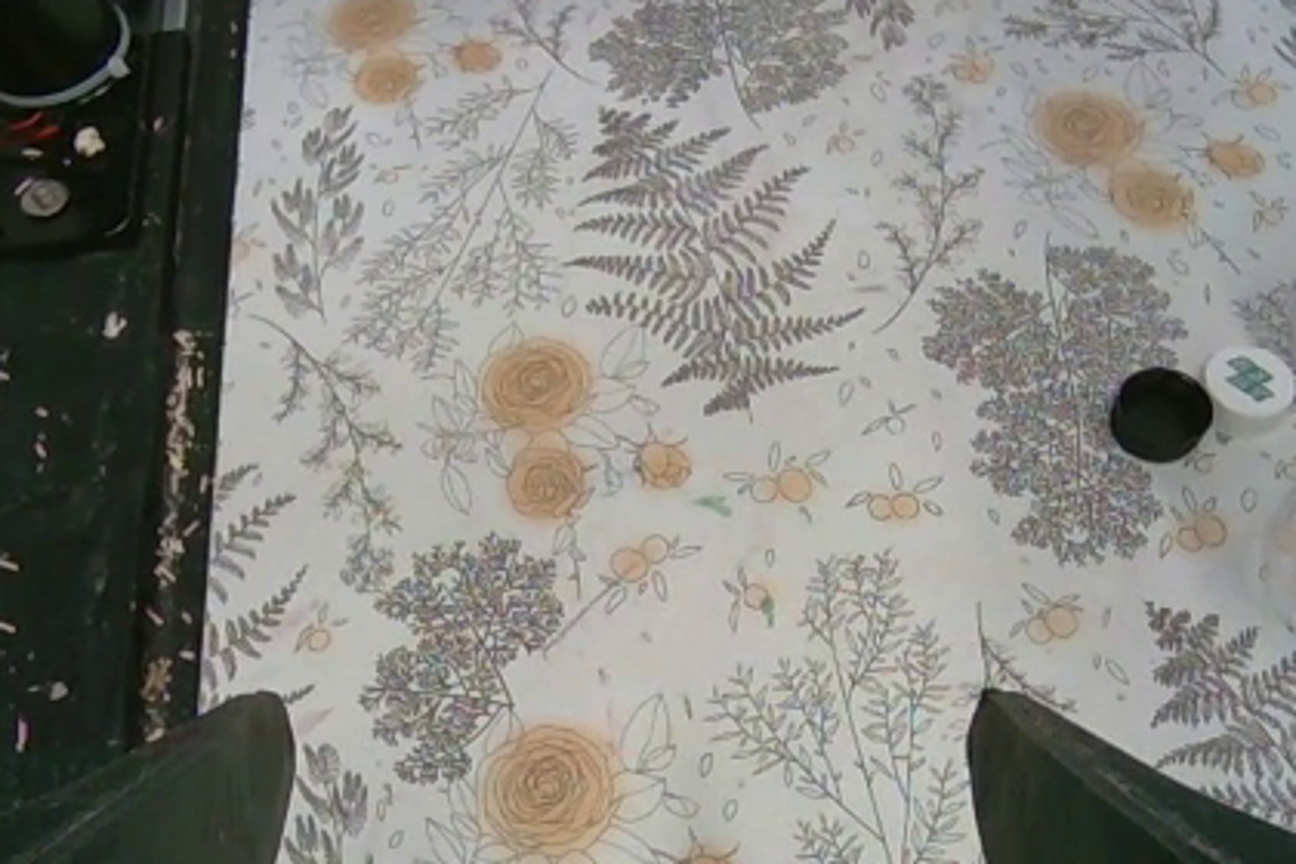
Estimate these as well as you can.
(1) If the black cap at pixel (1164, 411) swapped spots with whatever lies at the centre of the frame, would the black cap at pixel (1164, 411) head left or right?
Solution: left
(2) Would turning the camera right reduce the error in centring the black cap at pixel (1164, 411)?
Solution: yes
